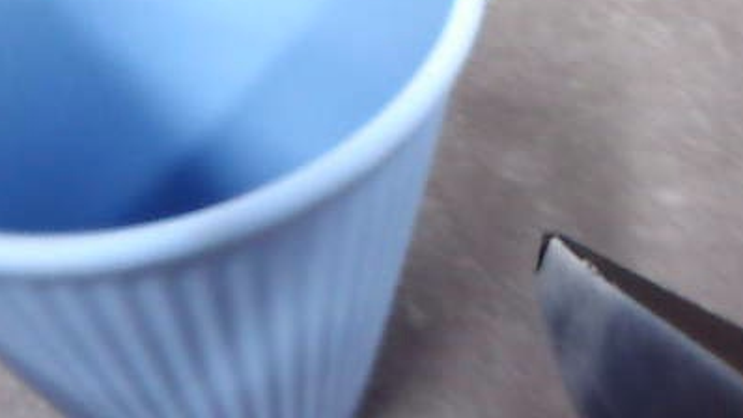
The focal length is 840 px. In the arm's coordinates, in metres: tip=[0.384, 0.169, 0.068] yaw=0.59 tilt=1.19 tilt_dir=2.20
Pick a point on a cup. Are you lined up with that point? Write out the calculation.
Cup: pixel (142, 185)
Going straight down, the gripper lands at: (273, 407)
Offset right in the picture: about -0.023 m
Offset up in the picture: about 0.030 m
Picture right, in the arm's axes = (cos(yaw), sin(yaw)) = (cos(0.59), sin(0.59)) = (0.831, 0.556)
Picture up, in the arm's axes = (-sin(yaw), cos(yaw)) = (-0.556, 0.831)
Move = offset right * picture right + offset up * picture up = -0.023 * (0.831, 0.556) + 0.030 * (-0.556, 0.831) = (-0.036, 0.012) m
New position = tip + move = (0.384, 0.169) + (-0.036, 0.012) = (0.348, 0.181) m
Length of the move = sqrt((-0.036)^2 + 0.012^2) = 0.038 m
Lined up (within 0.02 m)? 0.038 >= 0.02, so no
